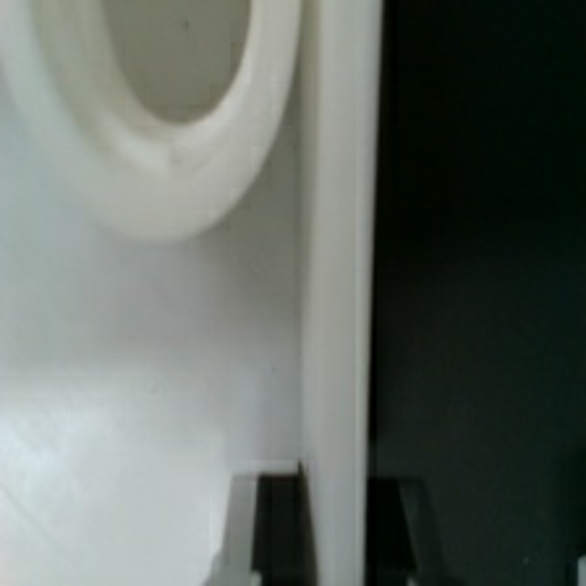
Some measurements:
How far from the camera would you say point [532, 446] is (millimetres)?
101 mm
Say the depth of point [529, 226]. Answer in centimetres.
9.1 cm
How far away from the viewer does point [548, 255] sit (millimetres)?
92 mm
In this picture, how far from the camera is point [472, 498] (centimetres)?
10.8 cm
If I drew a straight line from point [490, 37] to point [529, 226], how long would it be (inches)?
1.0 in
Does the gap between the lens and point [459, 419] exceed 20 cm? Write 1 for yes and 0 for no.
0
